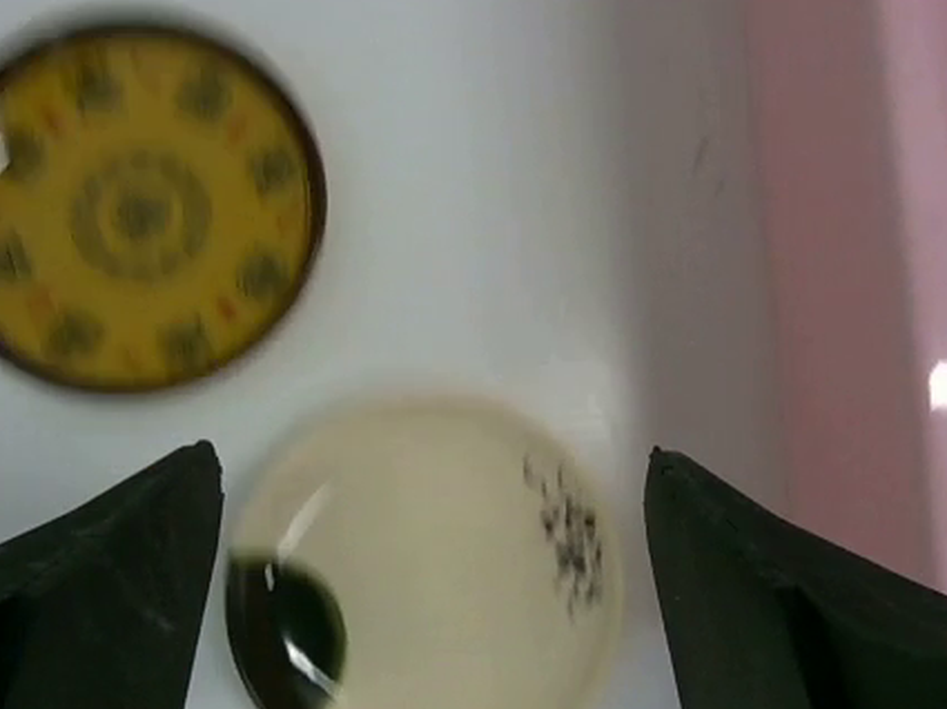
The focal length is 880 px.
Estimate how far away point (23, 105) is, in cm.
34.4
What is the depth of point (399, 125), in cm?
35.9
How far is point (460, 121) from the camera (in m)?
0.361
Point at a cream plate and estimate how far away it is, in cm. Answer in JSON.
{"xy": [426, 583], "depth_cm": 34.3}
